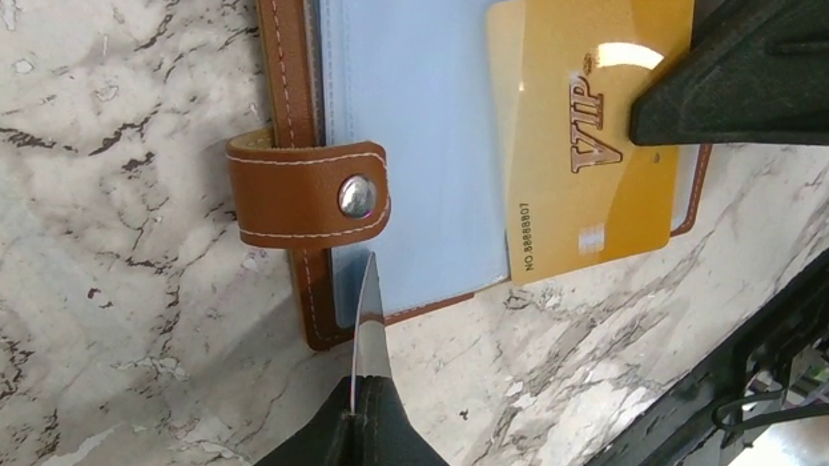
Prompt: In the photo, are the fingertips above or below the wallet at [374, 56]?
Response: In the photo, the fingertips are below the wallet at [374, 56].

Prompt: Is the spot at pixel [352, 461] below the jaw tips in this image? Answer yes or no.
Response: Yes.

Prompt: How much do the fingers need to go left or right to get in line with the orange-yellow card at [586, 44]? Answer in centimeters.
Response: It comes to 6.0 centimeters right.

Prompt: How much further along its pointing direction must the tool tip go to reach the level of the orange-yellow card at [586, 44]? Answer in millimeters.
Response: Close to 71 millimeters.

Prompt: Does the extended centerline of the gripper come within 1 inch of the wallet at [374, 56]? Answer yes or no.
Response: no

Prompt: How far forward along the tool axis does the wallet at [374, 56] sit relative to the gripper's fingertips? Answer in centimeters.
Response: Roughly 4.9 centimeters ahead of the tips.

